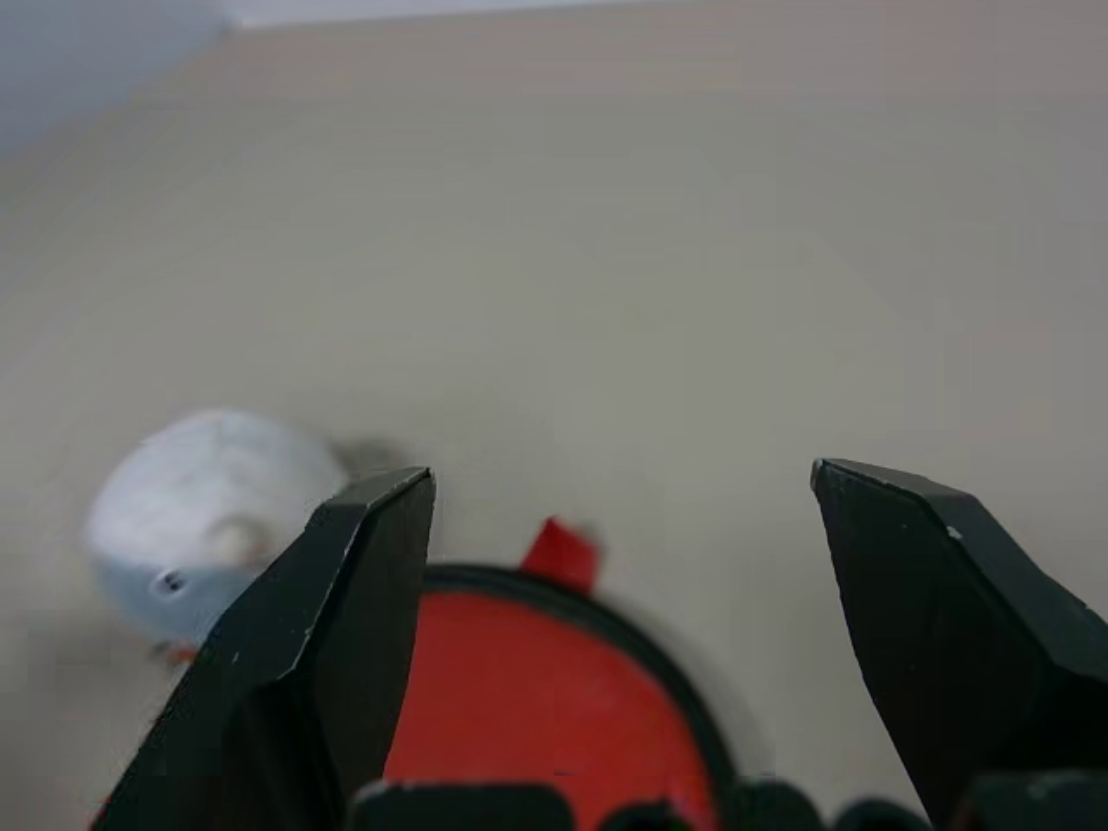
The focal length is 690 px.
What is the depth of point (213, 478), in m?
0.20
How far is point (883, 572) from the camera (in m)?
0.08
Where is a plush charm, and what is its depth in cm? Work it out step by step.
Location: (217, 492)
Opposite edges: (115, 603), (279, 423)
Size in the image = sqrt((279 - 115)^2 + (603 - 423)^2) = 244 px
Real size: about 7.1 cm
Distance from the camera = focal length * real size / size in the image = 690 * 7.1 / 244 = 20.1 cm
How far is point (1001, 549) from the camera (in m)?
0.07
